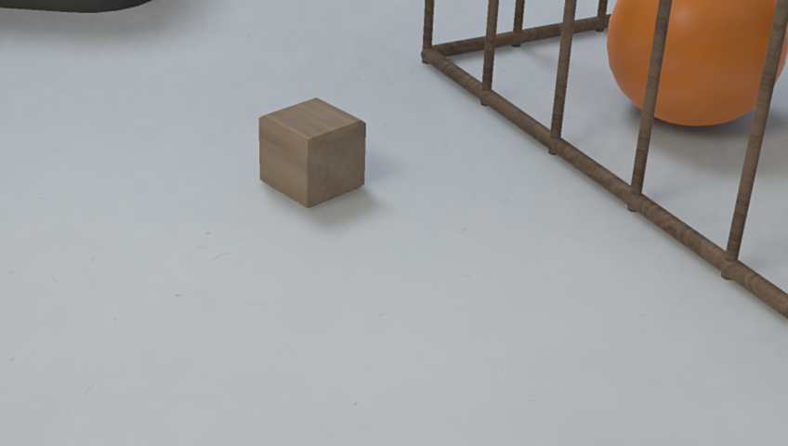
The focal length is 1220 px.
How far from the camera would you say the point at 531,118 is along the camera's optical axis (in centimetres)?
47.0

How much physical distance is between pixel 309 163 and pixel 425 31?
138 mm

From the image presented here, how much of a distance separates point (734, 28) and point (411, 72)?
0.460 feet

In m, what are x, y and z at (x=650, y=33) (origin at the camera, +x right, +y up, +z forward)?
(0.095, 0.070, 0.454)

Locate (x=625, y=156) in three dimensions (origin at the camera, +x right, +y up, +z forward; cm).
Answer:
(8.8, 2.5, 46.1)

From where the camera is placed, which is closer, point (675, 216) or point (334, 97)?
point (675, 216)

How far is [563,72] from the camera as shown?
0.443 meters

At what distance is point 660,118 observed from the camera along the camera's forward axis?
0.477 m

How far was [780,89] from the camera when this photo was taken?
1.711ft

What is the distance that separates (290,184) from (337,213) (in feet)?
0.064

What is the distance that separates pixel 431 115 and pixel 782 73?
6.52 inches

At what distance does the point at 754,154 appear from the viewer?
1.199 feet

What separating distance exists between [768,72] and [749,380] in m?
0.089

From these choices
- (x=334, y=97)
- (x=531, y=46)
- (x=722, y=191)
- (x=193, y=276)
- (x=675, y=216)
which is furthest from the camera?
(x=531, y=46)

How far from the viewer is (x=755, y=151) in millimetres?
365

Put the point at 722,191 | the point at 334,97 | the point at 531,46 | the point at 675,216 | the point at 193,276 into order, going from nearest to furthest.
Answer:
the point at 193,276 < the point at 675,216 < the point at 722,191 < the point at 334,97 < the point at 531,46

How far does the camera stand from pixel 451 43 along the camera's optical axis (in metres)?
0.534

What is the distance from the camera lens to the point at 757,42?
44.8cm

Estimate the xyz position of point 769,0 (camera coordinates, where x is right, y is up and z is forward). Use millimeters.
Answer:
(140, 83, 455)

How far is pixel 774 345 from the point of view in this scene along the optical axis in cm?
35.8

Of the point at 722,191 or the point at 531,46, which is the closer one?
the point at 722,191

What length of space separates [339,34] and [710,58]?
0.593ft
